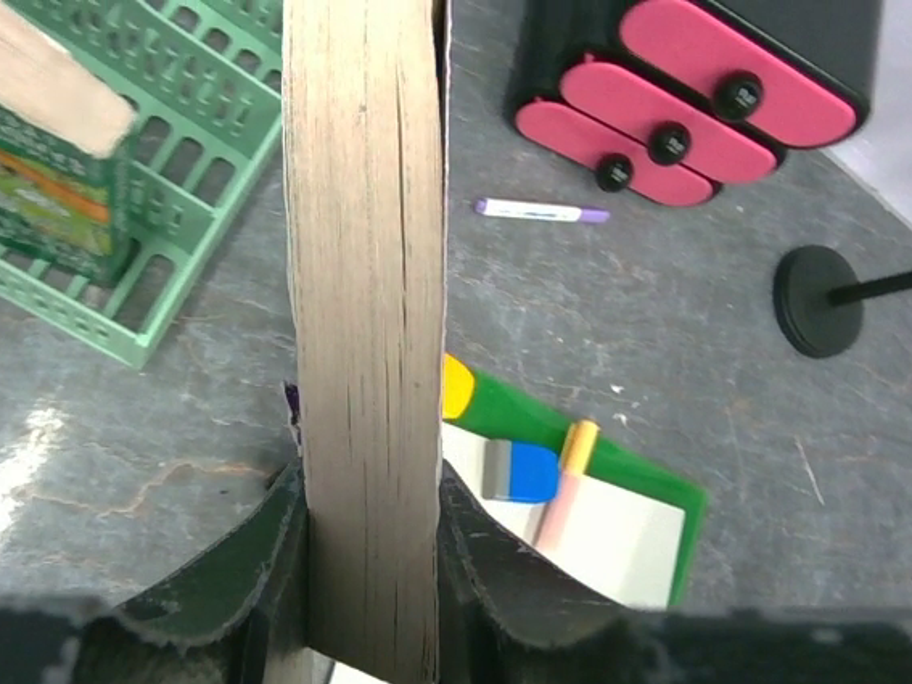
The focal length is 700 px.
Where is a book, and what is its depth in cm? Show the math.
Location: (365, 243)
Edge pixels: (298, 349), (443, 349)
Size in pixels = 443 - 298 = 145 px
Actual size ≈ 2.4 cm
Depth = focal length * actual size / size in pixels = 700 * 2.4 / 145 = 11.6 cm
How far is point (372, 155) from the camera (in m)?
0.106
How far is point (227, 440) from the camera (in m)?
0.448
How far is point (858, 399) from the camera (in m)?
0.678
